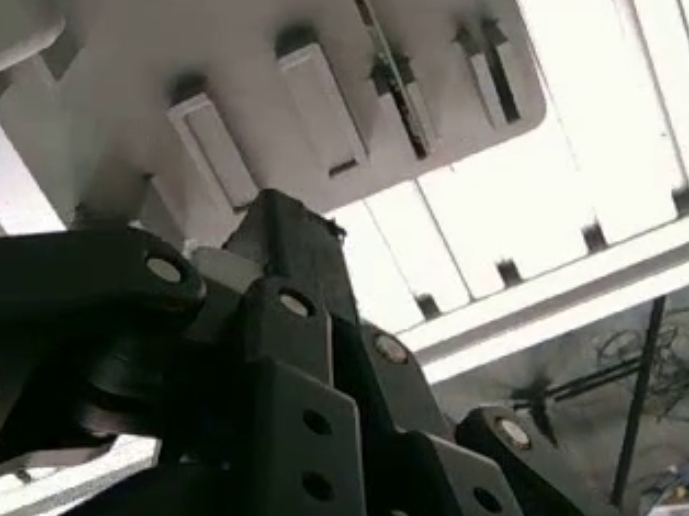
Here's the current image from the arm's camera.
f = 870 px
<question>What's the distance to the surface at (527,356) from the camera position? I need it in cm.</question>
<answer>144.6</answer>
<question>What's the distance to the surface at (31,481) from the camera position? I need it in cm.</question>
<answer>46.0</answer>
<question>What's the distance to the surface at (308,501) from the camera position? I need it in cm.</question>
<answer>8.2</answer>
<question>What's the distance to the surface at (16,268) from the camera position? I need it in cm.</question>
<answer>9.7</answer>
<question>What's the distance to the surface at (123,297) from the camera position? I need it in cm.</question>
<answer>10.4</answer>
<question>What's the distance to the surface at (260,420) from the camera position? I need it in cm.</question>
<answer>9.0</answer>
